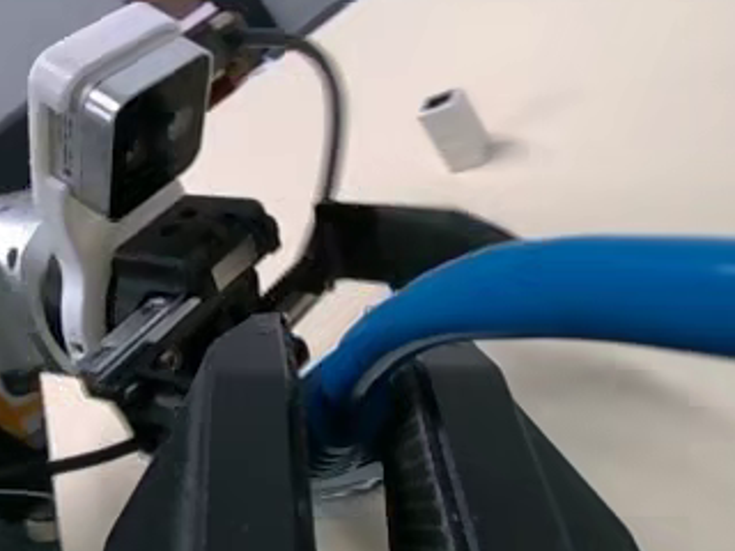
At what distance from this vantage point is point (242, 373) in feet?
0.262

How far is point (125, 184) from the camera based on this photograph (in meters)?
0.234

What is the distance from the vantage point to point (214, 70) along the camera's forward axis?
26.4 cm

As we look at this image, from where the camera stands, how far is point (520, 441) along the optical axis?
74mm

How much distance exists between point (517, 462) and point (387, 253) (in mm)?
211

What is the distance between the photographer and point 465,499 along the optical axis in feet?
0.222

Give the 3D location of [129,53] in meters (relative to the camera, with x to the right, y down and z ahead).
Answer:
(-0.061, -0.057, 0.226)

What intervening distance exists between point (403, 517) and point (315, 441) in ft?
0.042

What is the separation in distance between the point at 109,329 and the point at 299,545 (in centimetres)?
20.9

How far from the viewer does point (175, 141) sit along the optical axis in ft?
0.800

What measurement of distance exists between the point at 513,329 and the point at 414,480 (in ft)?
0.060

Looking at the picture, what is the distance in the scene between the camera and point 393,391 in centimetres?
8.2

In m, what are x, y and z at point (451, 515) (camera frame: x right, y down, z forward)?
(0.006, 0.017, 0.068)

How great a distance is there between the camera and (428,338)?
0.229ft

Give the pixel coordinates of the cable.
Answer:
[660, 292]
